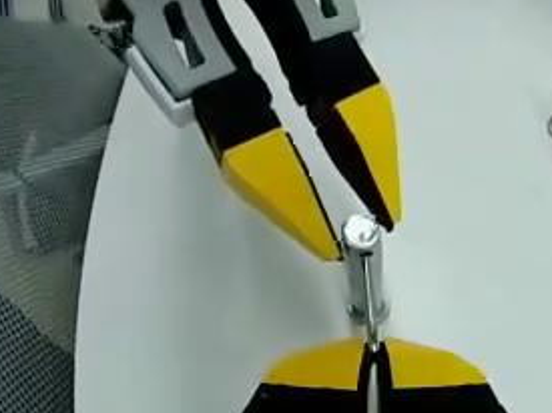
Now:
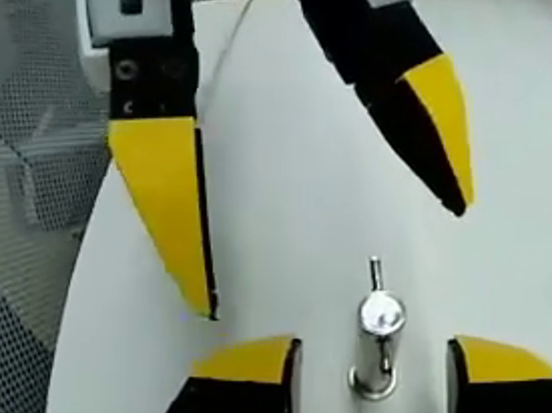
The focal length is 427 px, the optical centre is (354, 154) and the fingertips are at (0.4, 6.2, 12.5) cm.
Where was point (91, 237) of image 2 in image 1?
[89, 252]
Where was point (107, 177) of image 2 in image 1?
[96, 194]
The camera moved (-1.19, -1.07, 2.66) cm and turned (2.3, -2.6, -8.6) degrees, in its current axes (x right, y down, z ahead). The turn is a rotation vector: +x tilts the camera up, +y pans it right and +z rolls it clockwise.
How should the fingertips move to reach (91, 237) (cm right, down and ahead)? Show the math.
Same point in image 1: (89, 252)
Lens distortion: too large to triangulate
Depth ≈ 19.6 cm
Right of the camera ≈ -14.2 cm
Down from the camera ≈ 4.5 cm
Offset = (right, down, depth) - fingertips = (-14.2, 4.5, 19.6) - (0.4, 6.2, 12.5) = (-14.6, -1.7, 7.1) cm
Between the fingers? no
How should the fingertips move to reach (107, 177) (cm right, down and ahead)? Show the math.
Same point in image 1: (96, 194)
Lens distortion: too large to triangulate
Depth ≈ 22.9 cm
Right of the camera ≈ -15.1 cm
Down from the camera ≈ 1.4 cm
Offset = (right, down, depth) - fingertips = (-15.1, 1.4, 22.9) - (0.4, 6.2, 12.5) = (-15.5, -4.8, 10.4) cm
Between the fingers? no
